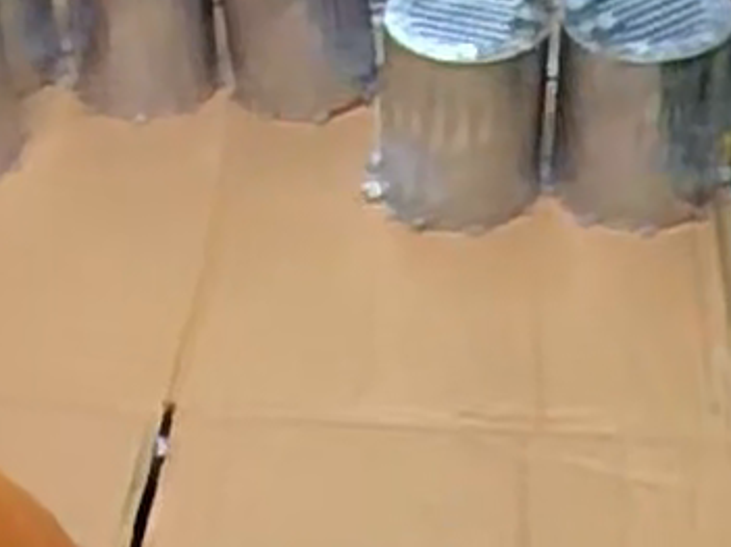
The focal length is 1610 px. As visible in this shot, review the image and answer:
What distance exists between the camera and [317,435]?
782mm

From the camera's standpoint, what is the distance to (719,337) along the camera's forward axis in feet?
2.664

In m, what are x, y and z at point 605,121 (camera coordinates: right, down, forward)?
(0.125, -0.080, 0.854)

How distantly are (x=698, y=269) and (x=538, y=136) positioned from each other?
0.368 ft

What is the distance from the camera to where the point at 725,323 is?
0.825 meters

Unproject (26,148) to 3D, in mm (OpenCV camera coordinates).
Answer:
(-207, -76, 966)

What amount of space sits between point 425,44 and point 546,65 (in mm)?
69

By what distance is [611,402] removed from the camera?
77.8cm

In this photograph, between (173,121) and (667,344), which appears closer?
(667,344)

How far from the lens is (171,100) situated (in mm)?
981

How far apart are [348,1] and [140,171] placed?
0.164m

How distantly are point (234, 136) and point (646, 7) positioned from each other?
0.889 feet

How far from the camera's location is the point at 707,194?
0.863 m

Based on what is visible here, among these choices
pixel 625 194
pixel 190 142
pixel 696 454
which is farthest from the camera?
pixel 190 142

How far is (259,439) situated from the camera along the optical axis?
0.788 m

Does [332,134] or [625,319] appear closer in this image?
[625,319]

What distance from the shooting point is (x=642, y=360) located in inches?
31.31

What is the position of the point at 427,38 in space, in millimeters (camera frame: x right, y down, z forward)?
(32, -121, 833)

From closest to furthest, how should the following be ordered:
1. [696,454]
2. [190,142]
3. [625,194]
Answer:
1. [696,454]
2. [625,194]
3. [190,142]

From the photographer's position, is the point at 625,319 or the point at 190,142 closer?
the point at 625,319

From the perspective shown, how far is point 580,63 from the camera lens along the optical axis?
83.1 centimetres

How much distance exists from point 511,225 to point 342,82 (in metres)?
0.168

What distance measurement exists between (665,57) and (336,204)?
211 mm
